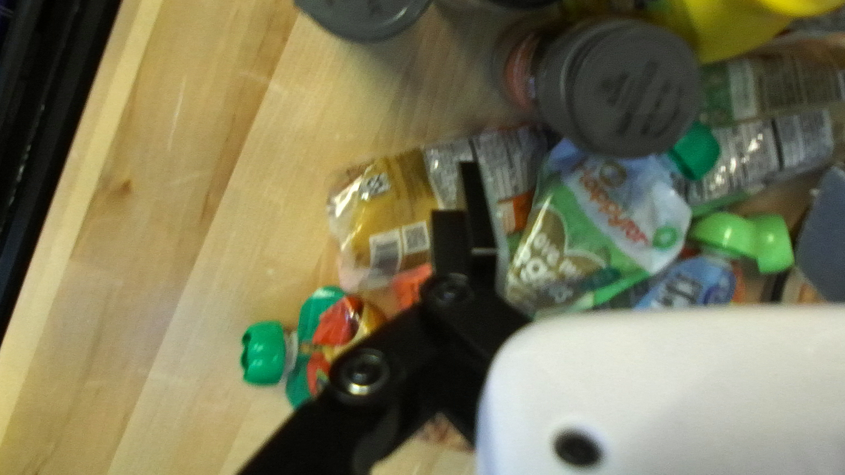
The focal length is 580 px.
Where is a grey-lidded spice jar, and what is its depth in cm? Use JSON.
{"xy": [601, 75], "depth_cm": 17.3}
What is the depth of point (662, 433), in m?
0.071
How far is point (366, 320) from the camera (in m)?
0.291
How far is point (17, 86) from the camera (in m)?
0.252
